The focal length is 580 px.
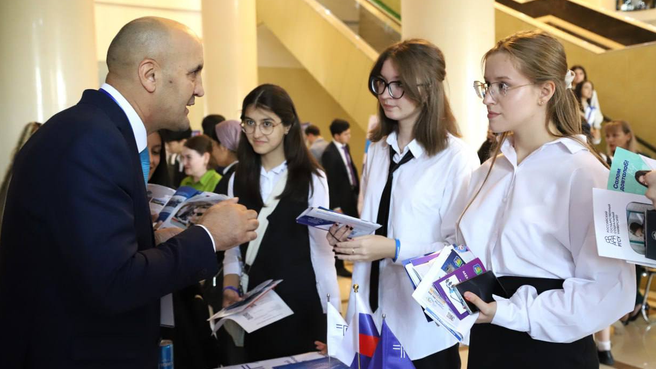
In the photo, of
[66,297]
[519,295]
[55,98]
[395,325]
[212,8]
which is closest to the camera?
[66,297]

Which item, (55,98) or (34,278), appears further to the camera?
(55,98)

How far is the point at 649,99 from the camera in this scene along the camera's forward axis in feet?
28.8

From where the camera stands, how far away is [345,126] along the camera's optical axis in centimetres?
900

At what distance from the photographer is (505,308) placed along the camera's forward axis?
5.63 feet

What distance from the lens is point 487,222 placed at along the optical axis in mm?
1974

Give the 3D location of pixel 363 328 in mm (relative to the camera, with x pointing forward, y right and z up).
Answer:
(1843, 113, -457)

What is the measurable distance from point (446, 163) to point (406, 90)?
13.6 inches

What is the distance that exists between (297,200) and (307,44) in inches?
404

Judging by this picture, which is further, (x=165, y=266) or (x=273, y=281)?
(x=273, y=281)

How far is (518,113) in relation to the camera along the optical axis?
1.89 m

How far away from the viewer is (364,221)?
2.13 meters

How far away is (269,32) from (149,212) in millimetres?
15007

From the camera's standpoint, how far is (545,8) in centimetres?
1210

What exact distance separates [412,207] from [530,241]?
2.19ft

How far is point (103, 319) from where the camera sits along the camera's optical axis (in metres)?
1.51

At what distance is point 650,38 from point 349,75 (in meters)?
5.31

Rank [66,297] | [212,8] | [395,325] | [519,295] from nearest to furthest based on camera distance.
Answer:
1. [66,297]
2. [519,295]
3. [395,325]
4. [212,8]

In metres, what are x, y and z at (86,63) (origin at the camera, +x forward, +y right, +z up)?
(4.41, -1.84, 0.92)

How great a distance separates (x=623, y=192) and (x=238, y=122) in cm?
363

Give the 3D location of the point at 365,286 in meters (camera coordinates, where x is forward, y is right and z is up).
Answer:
(2.59, 0.17, -0.45)

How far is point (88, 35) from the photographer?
4.42 metres
